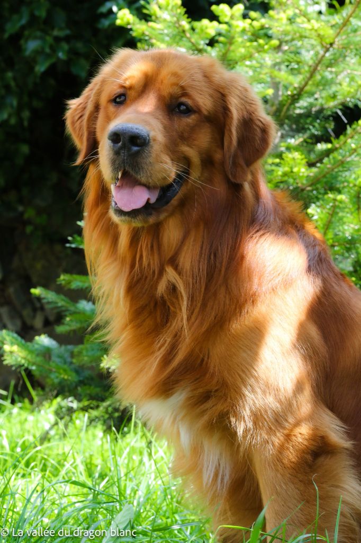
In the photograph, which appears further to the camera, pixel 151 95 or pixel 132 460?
pixel 132 460

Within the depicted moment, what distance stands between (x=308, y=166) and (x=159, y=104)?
165cm

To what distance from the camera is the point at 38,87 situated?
18.0 feet

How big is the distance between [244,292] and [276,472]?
0.75 metres

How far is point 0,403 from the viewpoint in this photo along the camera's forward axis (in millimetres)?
5637

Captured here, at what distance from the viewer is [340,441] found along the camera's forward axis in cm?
245

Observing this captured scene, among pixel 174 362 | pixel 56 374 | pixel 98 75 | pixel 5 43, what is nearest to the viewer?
pixel 174 362

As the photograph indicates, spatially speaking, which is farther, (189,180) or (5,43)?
(5,43)

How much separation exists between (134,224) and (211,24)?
1.51 m

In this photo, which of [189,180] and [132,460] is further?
[132,460]

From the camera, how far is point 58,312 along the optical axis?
21.6 ft

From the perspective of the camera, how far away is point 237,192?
2816 millimetres

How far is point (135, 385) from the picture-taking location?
2797 mm

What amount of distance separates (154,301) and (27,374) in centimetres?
413

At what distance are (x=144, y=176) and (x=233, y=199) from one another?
1.43 ft

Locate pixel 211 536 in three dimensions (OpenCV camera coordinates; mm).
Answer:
(154, 1313, 2957)

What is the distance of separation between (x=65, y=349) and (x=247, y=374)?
2.37m

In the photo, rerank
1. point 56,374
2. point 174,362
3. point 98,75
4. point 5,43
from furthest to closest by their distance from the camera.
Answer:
point 5,43 → point 56,374 → point 98,75 → point 174,362

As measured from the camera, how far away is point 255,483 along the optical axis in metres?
2.68

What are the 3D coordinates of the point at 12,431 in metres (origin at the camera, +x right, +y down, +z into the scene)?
(-1.25, 1.19, 4.43)

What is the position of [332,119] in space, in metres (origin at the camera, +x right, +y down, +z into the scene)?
(1.16, -1.16, 4.54)

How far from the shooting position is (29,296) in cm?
673

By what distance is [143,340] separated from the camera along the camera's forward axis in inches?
110
